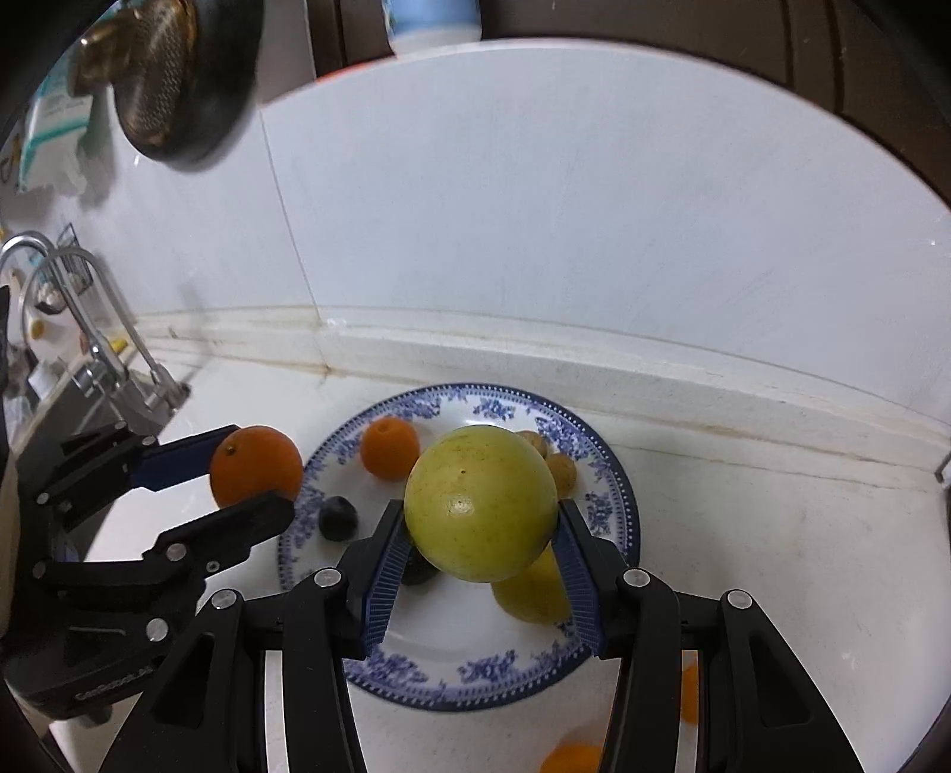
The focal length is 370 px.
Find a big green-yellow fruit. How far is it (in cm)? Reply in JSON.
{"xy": [480, 500], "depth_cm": 9.6}
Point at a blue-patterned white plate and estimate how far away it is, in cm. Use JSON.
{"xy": [450, 650], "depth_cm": 15.7}
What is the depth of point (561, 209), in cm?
18.3
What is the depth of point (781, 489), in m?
0.201
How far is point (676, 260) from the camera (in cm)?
18.2
